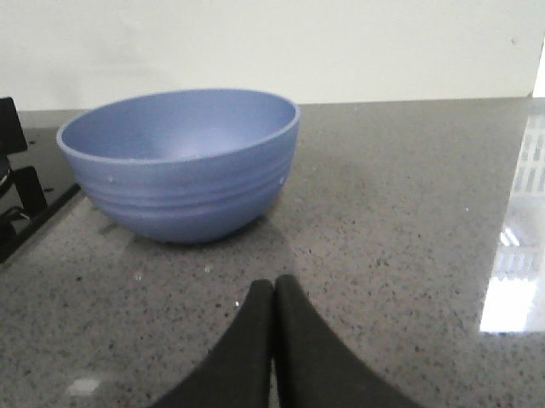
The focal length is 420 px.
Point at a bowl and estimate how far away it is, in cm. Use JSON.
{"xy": [182, 166], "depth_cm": 20.1}
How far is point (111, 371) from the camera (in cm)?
18.4
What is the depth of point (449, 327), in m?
0.198
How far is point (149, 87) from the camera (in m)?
0.558
